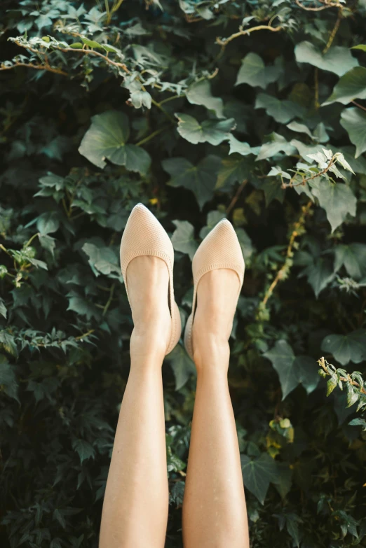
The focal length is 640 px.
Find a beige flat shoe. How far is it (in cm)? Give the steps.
Location: (155, 246)
Opposite edges: (134, 208), (176, 343)
Apparent span = √((176 − 134)² + (343 − 208)²) = 141 px
Actual span ≈ 20.7 cm
Distance from the camera = focal length × actual span / apparent span = 640 × 20.7 / 141 = 94.0 cm
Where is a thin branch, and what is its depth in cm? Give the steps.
Location: (80, 51)
Opposite edges: (14, 41), (126, 66)
Apparent span = √((126 − 14)² + (66 − 41)²) = 115 px
Actual span ≈ 17.8 cm
Distance from the camera = focal length × actual span / apparent span = 640 × 17.8 / 115 = 99.1 cm
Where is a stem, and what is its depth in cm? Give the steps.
Location: (287, 253)
Opposite edges: (262, 308), (310, 200)
Apparent span = √((310 − 262)² + (308 − 200)²) = 118 px
Actual span ≈ 20.1 cm
Distance from the camera = focal length × actual span / apparent span = 640 × 20.1 / 118 = 109.0 cm
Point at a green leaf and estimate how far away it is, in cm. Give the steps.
Location: (113, 143)
Opposite edges: (90, 126), (147, 170)
Apparent span = √((147 − 90)² + (170 − 126)²) = 72 px
Actual span ≈ 12.0 cm
Distance from the camera = focal length × actual span / apparent span = 640 × 12.0 / 72 = 106.7 cm
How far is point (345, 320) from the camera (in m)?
1.107
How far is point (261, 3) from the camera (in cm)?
108.2
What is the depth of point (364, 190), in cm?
104.0
